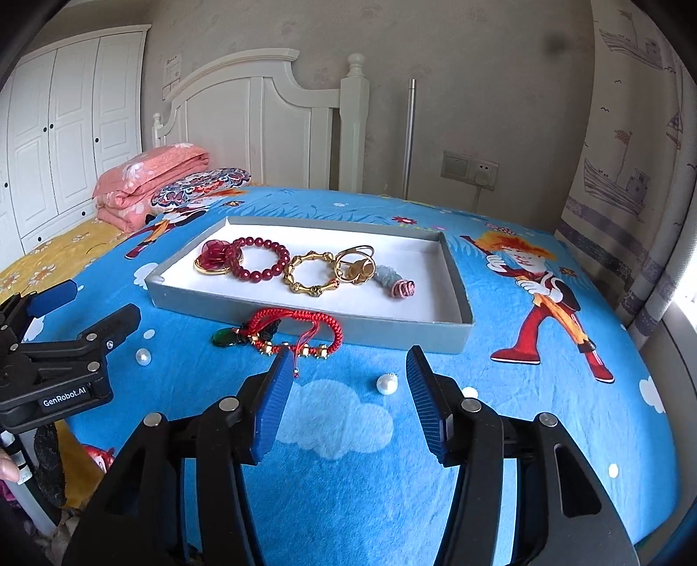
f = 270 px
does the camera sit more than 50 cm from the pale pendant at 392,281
no
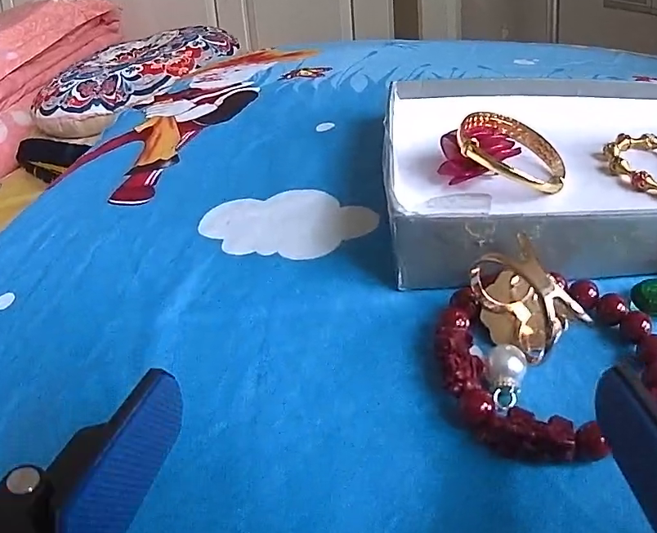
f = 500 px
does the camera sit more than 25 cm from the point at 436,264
no
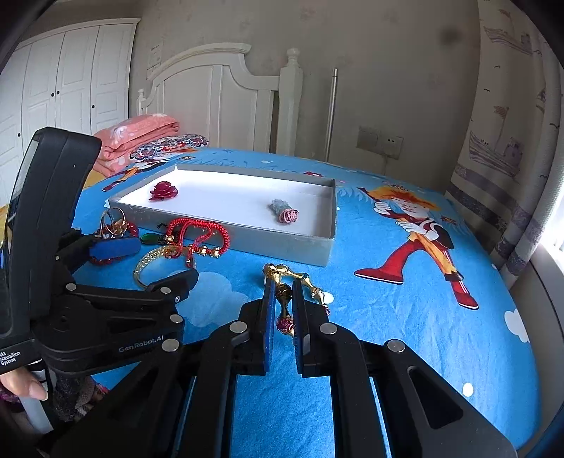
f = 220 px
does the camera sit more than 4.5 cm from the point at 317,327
yes
